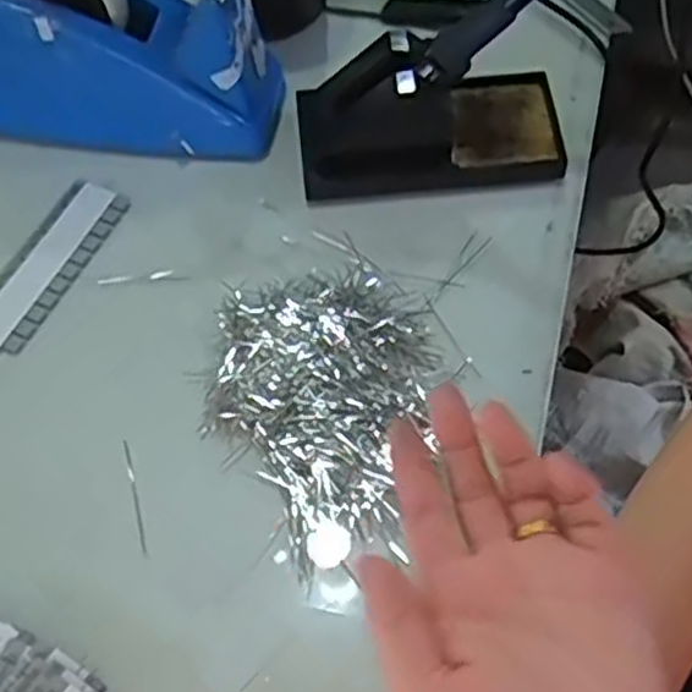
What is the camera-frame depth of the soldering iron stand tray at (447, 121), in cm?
50.7
